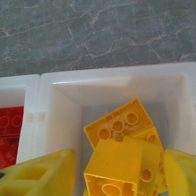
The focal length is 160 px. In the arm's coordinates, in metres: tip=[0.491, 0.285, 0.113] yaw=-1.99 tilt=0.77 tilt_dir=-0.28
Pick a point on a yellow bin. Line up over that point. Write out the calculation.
Yellow bin: at (110, 83)
Spot straight below the gripper: (125, 154)
Offset right in the picture: about -0.009 m
Offset up in the picture: about 0.053 m
Picture right, in the arm's axes = (cos(yaw), sin(yaw)) = (cos(-1.99), sin(-1.99)) = (-0.407, -0.913)
Picture up, in the arm's axes = (-sin(yaw), cos(yaw)) = (0.913, -0.407)
Move = offset right * picture right + offset up * picture up = -0.009 * (-0.407, -0.913) + 0.053 * (0.913, -0.407) = (0.052, -0.013) m
Target = tip + move = (0.491, 0.285) + (0.052, -0.013) = (0.543, 0.272) m
Distance to move = sqrt(0.052^2 + (-0.013)^2) = 0.054 m
Already lined up (within 0.02 m)? 0.054 >= 0.02, so no
